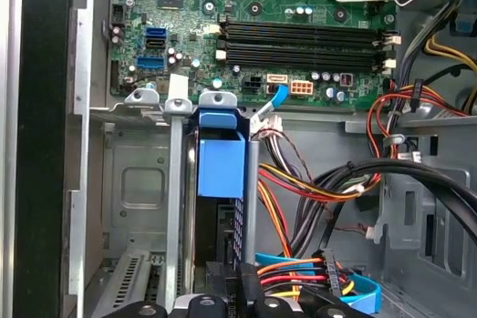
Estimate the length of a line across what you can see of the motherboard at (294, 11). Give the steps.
Actual size ≈ 25.0 cm
Endpoints: (111, 8), (394, 14)
Apparent size = √((394 - 111)² + (14 - 8)²) = 283 px
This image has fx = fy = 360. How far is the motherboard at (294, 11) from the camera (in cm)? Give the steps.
Depth = focal length · actual size / apparent size = 360 · 25.0 / 283 = 31.8 cm
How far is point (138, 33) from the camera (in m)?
0.309
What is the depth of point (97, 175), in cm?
29.2
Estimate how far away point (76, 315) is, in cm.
15.7
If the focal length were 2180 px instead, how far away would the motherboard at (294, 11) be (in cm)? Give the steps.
Depth = focal length · actual size / apparent size = 2180 · 25.0 / 283 = 192.6 cm
